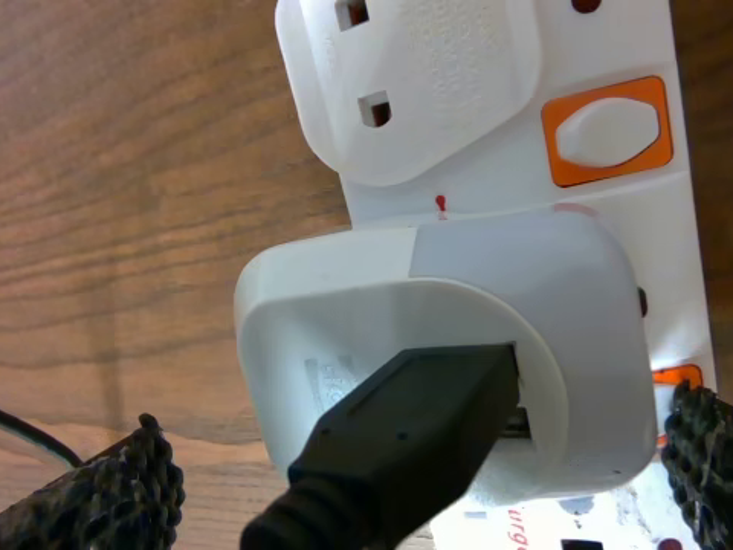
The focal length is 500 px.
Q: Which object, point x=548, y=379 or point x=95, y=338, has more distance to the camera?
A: Point x=95, y=338
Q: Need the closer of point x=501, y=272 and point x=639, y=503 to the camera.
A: Point x=501, y=272
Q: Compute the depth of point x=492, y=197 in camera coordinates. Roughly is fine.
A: 4 in
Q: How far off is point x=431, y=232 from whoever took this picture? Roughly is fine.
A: 3 in
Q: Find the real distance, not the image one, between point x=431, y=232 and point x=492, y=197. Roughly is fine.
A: 1 in
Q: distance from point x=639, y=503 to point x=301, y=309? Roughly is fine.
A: 3 in
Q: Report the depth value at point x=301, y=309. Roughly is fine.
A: 3 in
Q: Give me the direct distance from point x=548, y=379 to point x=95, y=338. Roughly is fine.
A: 7 in
